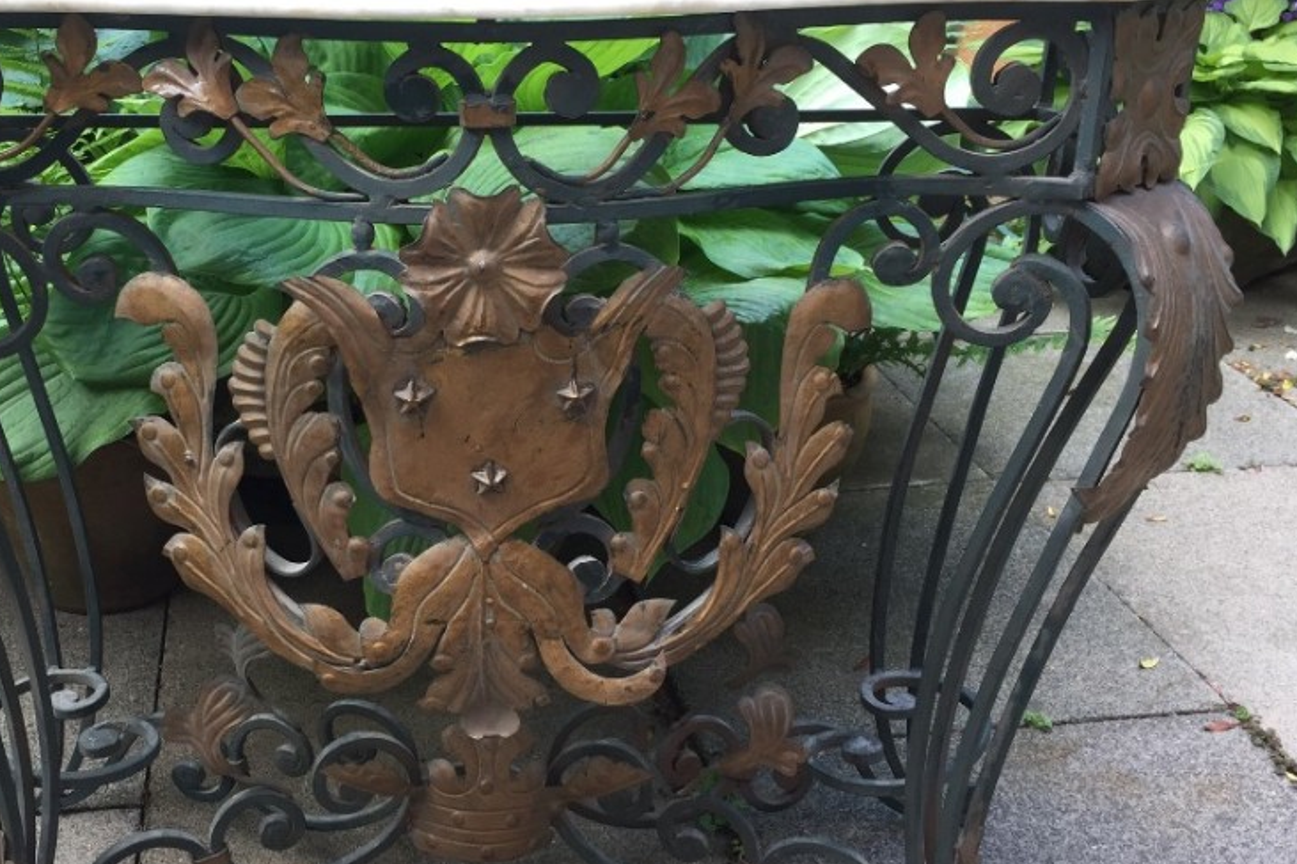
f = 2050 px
Seen from the camera, the acanthus leaf ornament at pixel 487,462 lies at a depth of 1.41 metres.
Relative to the camera, the console table sits at a depth of 1.39 metres.
Point 522,300 appears at a camera distance of 1.36 metres.
The segment joining point 180,660 and the acanthus leaf ornament at pixel 487,462 has a length of 0.70 metres.
A string stretched from point 471,637 to the console table at pixel 483,382 would measure 0.20 metres.
Measured from the camera, point 206,87 is 1.32 metres away.
Comparing how far point 471,637 and point 180,660 are from the camera, the nearer is point 471,637.
